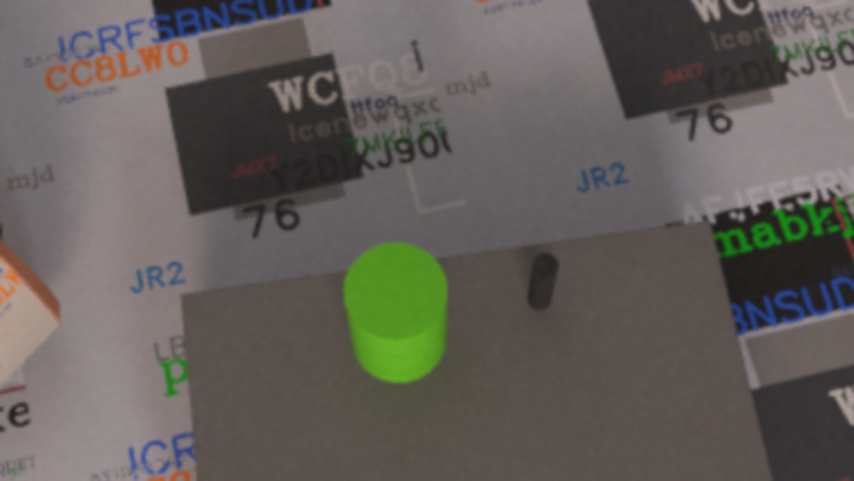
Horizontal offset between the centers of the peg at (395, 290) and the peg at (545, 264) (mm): 45 millimeters
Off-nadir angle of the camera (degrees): 23 deg
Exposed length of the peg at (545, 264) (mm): 29 millimeters
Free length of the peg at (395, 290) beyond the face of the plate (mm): 40 millimeters
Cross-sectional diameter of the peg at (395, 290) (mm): 29 millimeters
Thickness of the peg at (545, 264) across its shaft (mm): 7 millimeters
